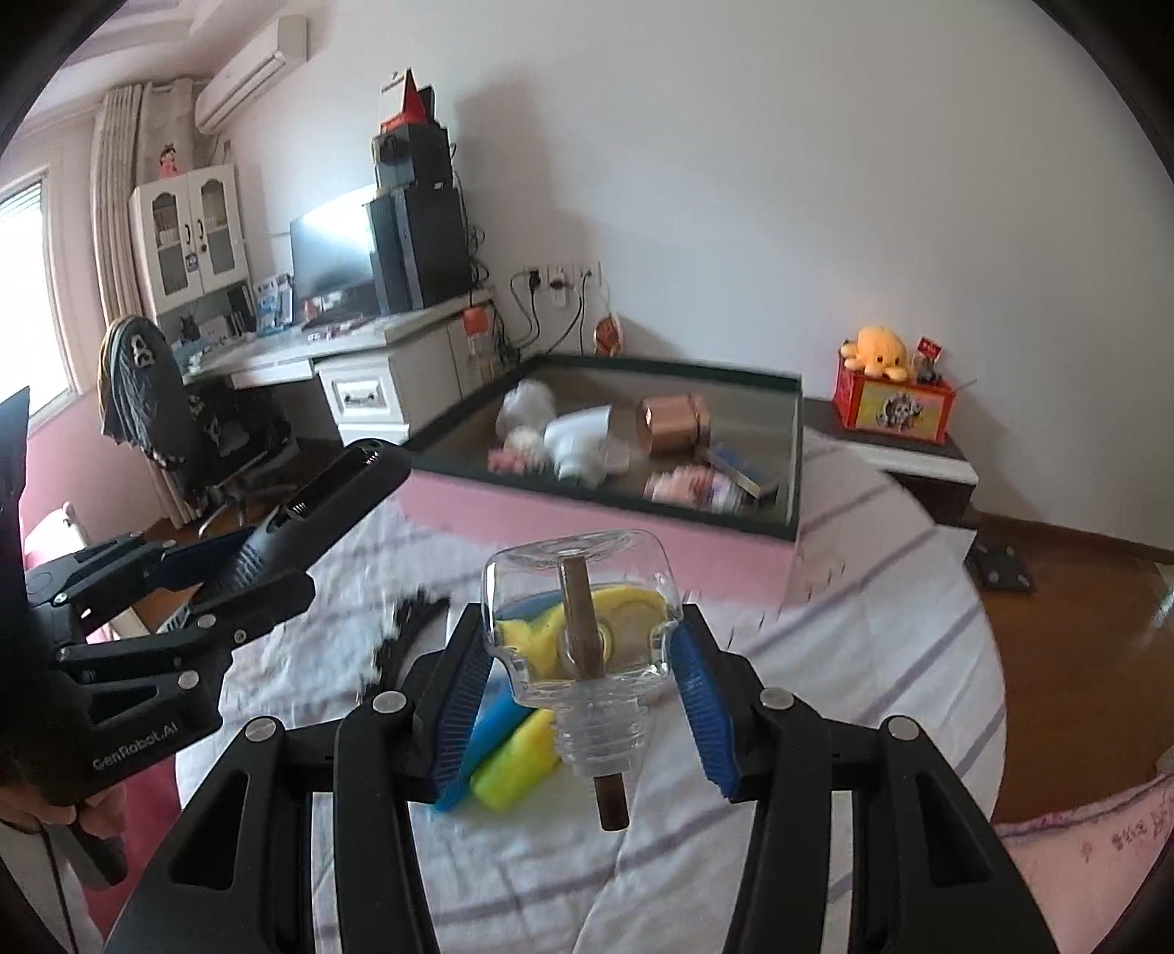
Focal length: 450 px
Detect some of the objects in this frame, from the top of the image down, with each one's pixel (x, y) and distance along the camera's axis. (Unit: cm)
- computer monitor: [333, 246], 128.1 cm
- orange plush toy: [878, 352], 91.5 cm
- red box: [910, 409], 93.9 cm
- copper cylinder: [676, 423], 34.9 cm
- pink box: [747, 555], 22.3 cm

